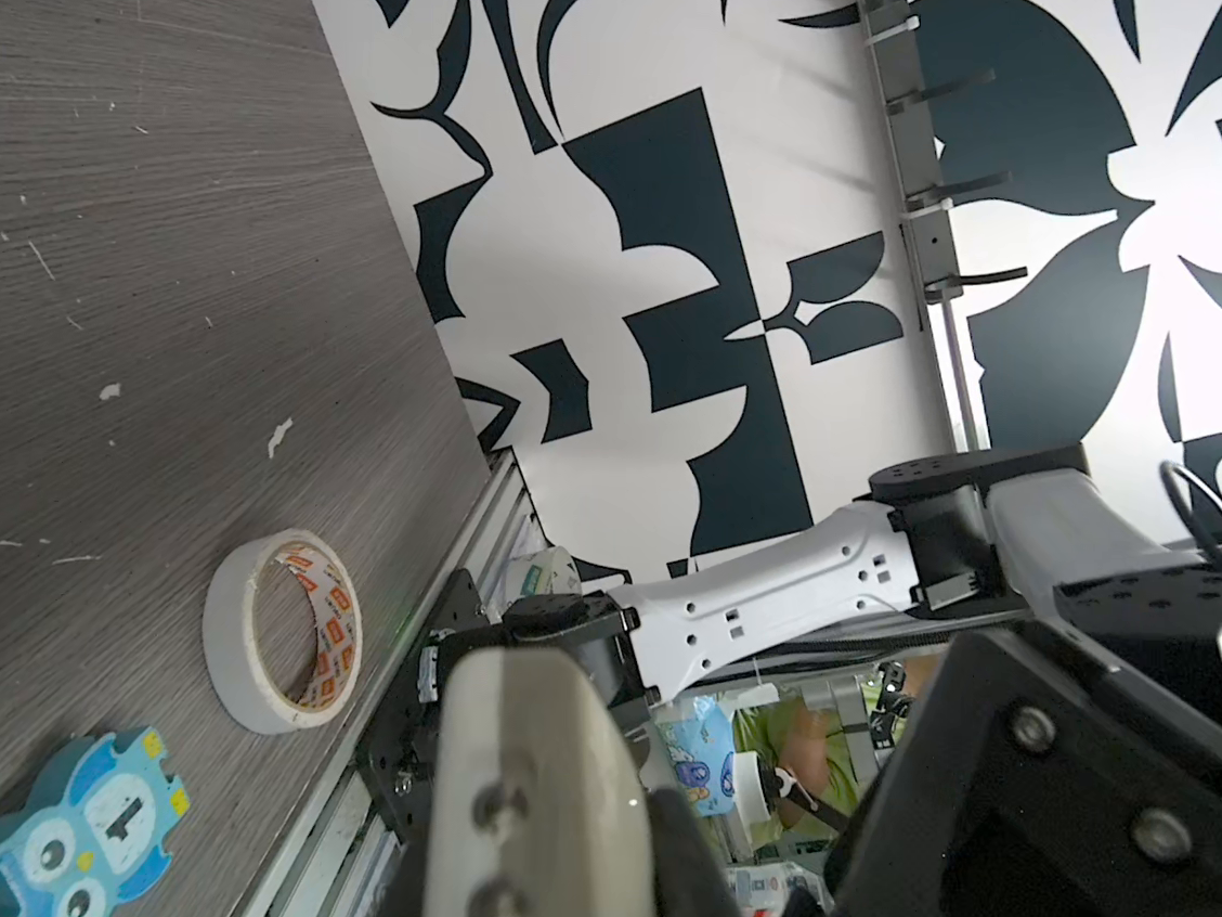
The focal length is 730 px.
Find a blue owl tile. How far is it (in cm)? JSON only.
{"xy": [70, 859], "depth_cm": 23.9}
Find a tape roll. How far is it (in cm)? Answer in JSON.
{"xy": [265, 709], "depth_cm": 33.5}
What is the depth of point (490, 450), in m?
0.788
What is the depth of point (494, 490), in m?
0.710
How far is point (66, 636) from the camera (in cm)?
27.5
